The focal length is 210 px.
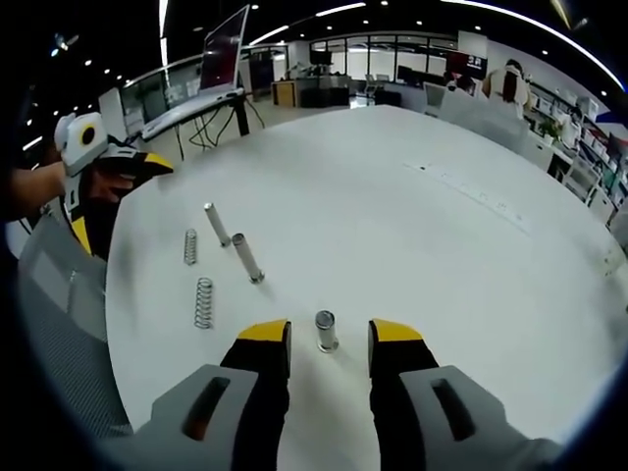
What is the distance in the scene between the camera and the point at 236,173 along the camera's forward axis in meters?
0.382

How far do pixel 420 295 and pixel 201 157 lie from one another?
0.595 metres

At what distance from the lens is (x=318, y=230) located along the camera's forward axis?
249mm

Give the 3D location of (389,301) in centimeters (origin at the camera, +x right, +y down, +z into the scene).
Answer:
(6.1, 6.5, 17.6)

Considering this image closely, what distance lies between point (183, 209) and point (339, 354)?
32.8 cm

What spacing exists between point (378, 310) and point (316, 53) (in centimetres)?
511.6

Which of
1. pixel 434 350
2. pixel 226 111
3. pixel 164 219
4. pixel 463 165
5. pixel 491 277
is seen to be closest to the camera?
pixel 434 350

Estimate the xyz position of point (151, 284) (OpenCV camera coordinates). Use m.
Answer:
(-0.216, 0.068, 0.192)

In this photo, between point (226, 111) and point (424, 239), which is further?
point (226, 111)

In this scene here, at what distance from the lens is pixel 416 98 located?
11.160 feet

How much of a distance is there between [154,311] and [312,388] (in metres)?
0.188

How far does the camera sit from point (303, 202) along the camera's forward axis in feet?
0.960

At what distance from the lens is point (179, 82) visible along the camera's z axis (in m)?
3.057

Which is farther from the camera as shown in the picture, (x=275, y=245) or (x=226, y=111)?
(x=226, y=111)

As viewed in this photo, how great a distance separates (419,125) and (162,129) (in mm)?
802

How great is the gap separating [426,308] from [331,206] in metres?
0.178

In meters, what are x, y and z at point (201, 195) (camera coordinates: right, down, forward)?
(-0.219, -0.064, 0.330)

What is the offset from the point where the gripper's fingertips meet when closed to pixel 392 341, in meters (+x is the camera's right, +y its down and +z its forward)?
(0.028, -0.011, -0.044)

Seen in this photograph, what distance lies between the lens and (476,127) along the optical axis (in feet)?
2.174

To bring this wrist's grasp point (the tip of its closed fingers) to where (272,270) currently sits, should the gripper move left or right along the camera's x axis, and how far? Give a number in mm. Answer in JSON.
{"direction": "left", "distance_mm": 55}

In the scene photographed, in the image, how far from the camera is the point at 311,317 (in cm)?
17.0

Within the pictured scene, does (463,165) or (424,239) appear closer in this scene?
(424,239)

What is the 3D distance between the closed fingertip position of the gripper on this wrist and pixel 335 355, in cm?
4.1

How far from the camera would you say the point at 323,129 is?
56.9 centimetres

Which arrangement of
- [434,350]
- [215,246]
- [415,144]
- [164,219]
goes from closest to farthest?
[434,350] < [215,246] < [164,219] < [415,144]

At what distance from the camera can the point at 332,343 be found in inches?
5.52

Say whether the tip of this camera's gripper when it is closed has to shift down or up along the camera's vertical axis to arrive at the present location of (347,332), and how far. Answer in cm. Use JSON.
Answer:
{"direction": "down", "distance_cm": 2.2}
